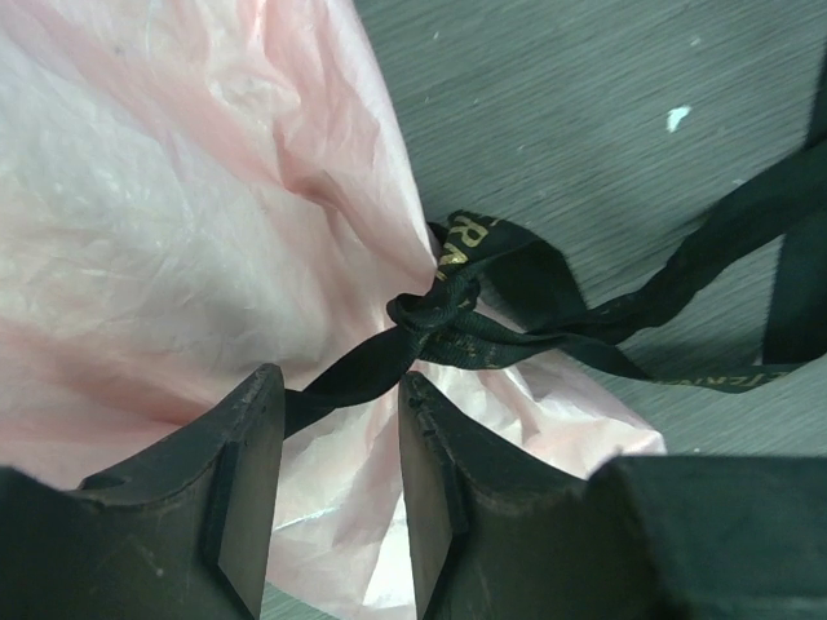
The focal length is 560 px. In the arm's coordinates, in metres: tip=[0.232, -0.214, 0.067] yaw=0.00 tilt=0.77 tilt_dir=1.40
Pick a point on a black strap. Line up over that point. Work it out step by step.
Black strap: pixel (794, 203)
Going straight down, the gripper lands at: (338, 380)
Gap right in the picture: about 0.191 m
Gap up in the picture: about 0.053 m
Picture right, in the arm's axes = (cos(yaw), sin(yaw)) = (cos(0.00), sin(0.00)) = (1.000, 0.000)
Picture up, in the arm's axes = (-sin(yaw), cos(yaw)) = (0.000, 1.000)
Move = gap right * picture right + gap up * picture up = 0.191 * (1.000, 0.000) + 0.053 * (0.000, 1.000) = (0.191, 0.053) m
Goal = tip + move = (0.232, -0.214) + (0.191, 0.053) = (0.423, -0.161) m
Distance to move = sqrt(0.191^2 + 0.053^2) = 0.198 m
Lined up to begin with (within 0.02 m)? 0.198 >= 0.02, so no
